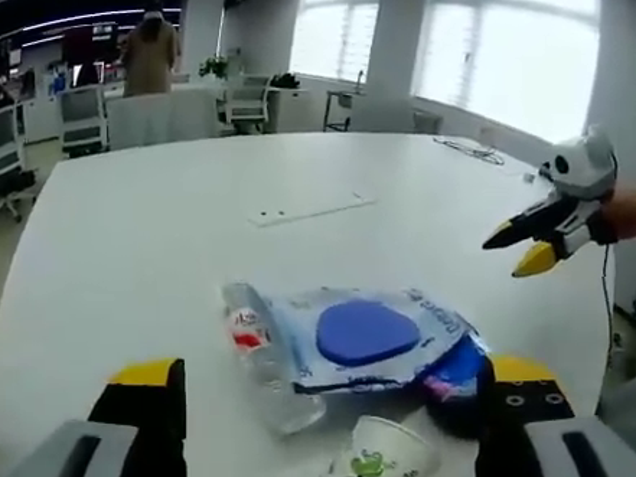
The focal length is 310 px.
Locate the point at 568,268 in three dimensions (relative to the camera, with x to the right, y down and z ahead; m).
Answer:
(0.566, 0.076, 0.512)

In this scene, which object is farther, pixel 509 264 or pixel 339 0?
pixel 339 0

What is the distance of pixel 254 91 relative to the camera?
9.941ft

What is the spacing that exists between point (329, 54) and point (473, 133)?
89.99 inches

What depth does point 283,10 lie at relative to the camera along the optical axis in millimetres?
3975

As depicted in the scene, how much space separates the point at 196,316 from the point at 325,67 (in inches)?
160.14

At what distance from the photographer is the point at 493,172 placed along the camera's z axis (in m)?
1.161

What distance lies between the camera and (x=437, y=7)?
2.150m

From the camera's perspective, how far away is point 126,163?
2.300ft

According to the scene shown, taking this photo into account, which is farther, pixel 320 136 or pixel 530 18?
pixel 530 18

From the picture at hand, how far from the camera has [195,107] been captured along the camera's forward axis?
1007 mm

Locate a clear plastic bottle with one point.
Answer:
(258, 353)

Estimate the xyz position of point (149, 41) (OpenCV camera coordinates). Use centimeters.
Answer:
(-140.3, -158.2, 180.2)

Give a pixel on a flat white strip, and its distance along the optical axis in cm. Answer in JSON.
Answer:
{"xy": [302, 205], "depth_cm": 60.1}

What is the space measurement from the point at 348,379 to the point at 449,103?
285.7 cm

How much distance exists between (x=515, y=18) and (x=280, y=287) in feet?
9.253

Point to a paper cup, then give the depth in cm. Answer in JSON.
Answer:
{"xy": [368, 476], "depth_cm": 14.7}

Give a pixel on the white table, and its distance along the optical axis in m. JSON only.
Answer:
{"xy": [150, 231], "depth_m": 0.449}

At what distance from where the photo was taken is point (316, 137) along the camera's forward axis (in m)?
1.137

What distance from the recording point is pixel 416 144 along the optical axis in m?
1.328

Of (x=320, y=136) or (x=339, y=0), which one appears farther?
(x=339, y=0)
